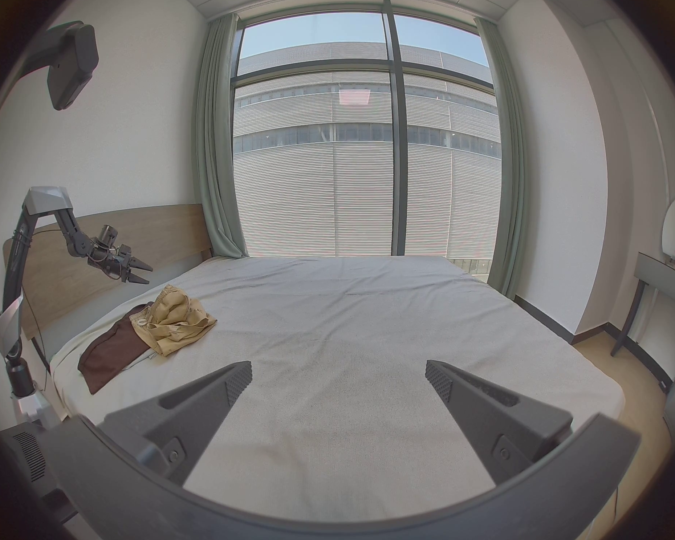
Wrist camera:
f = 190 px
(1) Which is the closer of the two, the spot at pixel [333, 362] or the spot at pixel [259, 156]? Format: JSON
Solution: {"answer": "spot at pixel [333, 362]"}
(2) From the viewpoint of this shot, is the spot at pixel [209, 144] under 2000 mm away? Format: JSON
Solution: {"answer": true}
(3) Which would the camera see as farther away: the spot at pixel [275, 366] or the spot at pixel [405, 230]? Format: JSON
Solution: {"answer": "spot at pixel [405, 230]"}
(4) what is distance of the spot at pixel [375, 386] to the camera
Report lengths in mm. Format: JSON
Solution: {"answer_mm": 365}
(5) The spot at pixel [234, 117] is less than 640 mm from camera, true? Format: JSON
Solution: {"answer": false}
